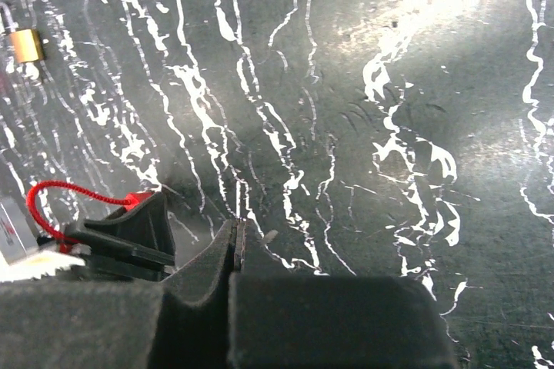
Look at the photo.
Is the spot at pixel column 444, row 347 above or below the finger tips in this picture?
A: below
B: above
A
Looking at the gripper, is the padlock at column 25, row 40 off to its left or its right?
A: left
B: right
A
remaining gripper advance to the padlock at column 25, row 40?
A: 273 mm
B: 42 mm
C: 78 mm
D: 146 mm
A
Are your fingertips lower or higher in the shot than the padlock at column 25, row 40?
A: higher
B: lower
B
